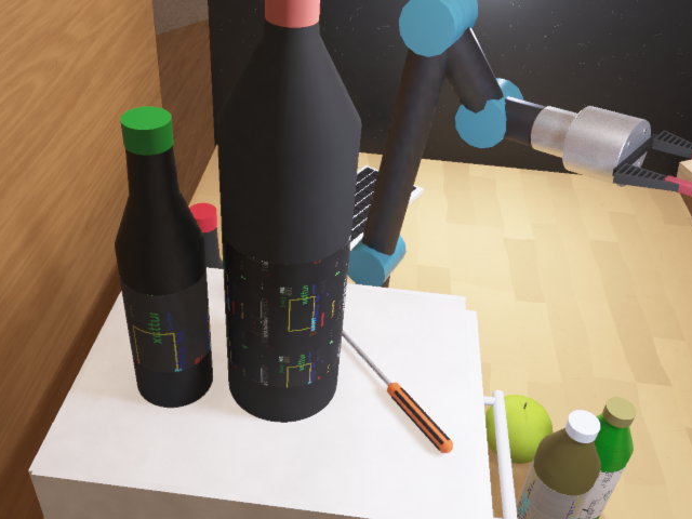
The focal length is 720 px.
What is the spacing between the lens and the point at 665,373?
1.028 m

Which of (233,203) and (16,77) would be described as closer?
(233,203)

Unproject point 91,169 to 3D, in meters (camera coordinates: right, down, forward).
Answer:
(-0.401, -0.142, 1.120)

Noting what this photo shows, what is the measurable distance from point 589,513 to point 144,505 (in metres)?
0.526

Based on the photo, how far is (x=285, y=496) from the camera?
49.5 cm

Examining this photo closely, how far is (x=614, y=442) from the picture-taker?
2.446 ft

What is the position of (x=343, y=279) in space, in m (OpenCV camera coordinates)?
(-0.002, 0.014, 0.491)

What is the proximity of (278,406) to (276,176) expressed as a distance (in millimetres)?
199

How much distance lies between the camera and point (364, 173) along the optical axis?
4.473 feet

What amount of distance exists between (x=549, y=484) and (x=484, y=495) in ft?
0.798

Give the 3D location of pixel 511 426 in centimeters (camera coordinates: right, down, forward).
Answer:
(19.4, 19.6, 84.5)

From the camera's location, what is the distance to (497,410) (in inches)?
26.04

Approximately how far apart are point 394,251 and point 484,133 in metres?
0.207

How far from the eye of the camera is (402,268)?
1.172 meters

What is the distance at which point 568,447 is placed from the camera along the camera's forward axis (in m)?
0.710

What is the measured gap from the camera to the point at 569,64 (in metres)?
1.311

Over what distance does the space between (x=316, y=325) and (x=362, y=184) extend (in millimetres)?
863

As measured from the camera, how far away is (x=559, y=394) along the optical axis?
982 mm

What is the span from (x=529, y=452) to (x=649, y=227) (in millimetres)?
644
